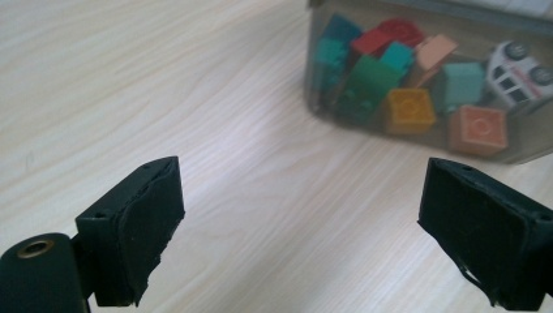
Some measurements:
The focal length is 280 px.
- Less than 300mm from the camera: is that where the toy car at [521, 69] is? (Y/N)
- Y
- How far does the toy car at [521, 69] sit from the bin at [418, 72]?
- 49mm
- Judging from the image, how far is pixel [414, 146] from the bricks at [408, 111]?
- 49mm
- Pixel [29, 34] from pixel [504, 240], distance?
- 392mm
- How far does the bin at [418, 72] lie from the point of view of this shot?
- 168mm
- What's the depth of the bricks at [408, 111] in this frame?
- 206mm
